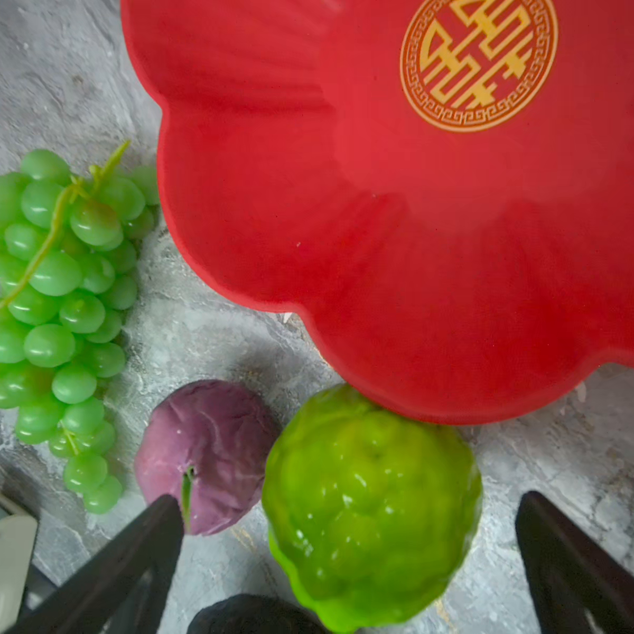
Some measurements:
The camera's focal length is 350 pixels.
Q: To guard the gold emblem against a sideways collision with the bumpy lime-green ball at <372, 490>, on which side of the gold emblem should a bumper go, right or left?
A: Left.
Q: If the bumpy lime-green ball at <372, 490> were stacked directly on top of the gold emblem, which way would the bumpy lime-green ball at <372, 490> have to shift sideways in the image: right or left?
A: Right.
Q: Suppose one were moved onto the camera's line of sight to the other, both keeping their distances. Which of the small purple ball at <210, 432> or the bumpy lime-green ball at <372, 490> would do the blocking?
A: The bumpy lime-green ball.
Q: Reading the image line by line, starting at the top like a page of text, which of the gold emblem or the small purple ball at <210, 432> comes earlier?
A: The gold emblem.
Q: Suppose a grasp at the current spot misses the small purple ball at <210, 432>. Seen from the camera, which side of the empty grasp is the small purple ball at <210, 432> on, right or left?
A: Left.
